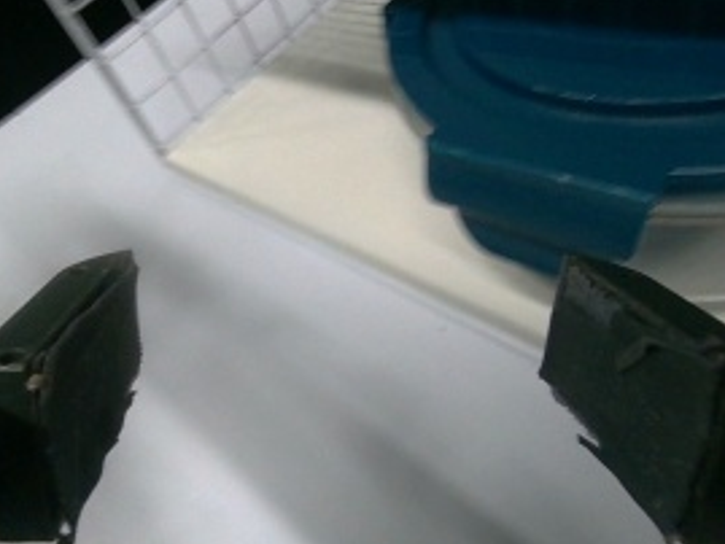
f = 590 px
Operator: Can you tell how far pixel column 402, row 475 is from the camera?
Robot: The camera is 7.0 in from pixel column 402, row 475.
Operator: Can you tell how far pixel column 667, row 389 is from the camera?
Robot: The camera is 3.0 in from pixel column 667, row 389.
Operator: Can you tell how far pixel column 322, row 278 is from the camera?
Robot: The camera is 9.2 in from pixel column 322, row 278.
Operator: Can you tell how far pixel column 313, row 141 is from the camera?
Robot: The camera is 10.6 in from pixel column 313, row 141.
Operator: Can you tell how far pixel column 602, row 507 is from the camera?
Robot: The camera is 6.3 in from pixel column 602, row 507.
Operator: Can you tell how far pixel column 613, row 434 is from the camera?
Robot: The camera is 3.3 in from pixel column 613, row 434.
